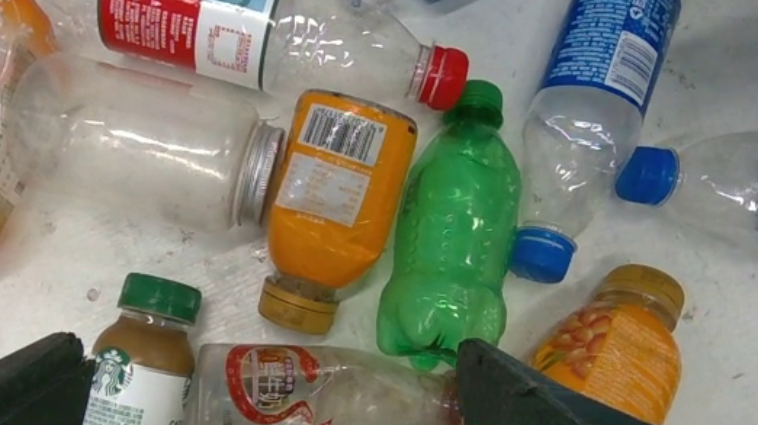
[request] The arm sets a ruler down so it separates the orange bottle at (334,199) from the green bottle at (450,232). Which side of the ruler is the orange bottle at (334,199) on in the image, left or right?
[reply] left
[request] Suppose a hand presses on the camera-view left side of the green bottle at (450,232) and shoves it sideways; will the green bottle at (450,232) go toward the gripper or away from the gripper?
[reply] away from the gripper
